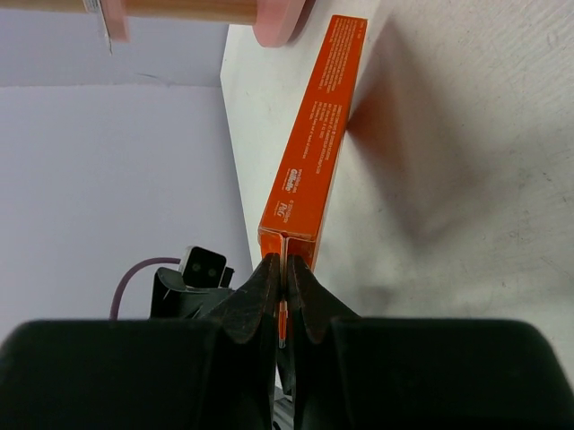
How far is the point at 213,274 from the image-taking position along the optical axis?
14.58 inches

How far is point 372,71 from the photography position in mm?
267

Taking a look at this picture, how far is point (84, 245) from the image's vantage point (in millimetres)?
692

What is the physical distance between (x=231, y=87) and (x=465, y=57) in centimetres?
64.0

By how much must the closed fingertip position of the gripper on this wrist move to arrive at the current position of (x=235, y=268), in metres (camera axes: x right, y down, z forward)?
(-0.105, 0.100, 0.621)

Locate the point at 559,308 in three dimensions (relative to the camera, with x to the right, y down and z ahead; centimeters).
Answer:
(11.9, 4.1, 15.2)

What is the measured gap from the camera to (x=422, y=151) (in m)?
0.224

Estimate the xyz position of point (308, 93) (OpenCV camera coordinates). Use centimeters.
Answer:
(1.3, -6.6, 19.4)

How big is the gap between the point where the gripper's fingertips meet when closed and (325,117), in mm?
79

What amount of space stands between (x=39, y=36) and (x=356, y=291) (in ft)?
2.372

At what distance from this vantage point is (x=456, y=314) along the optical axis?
209 millimetres

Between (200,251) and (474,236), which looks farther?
(200,251)

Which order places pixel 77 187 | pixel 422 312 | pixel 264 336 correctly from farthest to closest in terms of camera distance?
1. pixel 77 187
2. pixel 422 312
3. pixel 264 336

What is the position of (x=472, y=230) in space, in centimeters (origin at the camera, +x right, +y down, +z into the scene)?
(10.3, 0.9, 19.3)

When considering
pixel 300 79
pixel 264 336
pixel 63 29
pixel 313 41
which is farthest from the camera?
pixel 63 29

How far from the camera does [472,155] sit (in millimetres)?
188

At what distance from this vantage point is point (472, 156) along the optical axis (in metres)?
0.188

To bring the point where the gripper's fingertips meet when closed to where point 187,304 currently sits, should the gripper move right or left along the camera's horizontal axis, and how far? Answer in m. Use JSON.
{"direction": "left", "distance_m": 0.071}

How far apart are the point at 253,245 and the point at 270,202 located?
1.893 feet

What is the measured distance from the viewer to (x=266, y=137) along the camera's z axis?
0.549m

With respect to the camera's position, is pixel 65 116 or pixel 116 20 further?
pixel 65 116

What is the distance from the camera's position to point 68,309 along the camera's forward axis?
2.140 feet

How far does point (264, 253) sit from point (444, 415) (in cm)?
13.1

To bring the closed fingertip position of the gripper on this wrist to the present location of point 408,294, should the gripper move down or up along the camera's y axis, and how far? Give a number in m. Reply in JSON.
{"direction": "down", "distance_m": 0.039}

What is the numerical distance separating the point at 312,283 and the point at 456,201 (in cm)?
13.4

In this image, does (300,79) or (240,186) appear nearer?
(300,79)
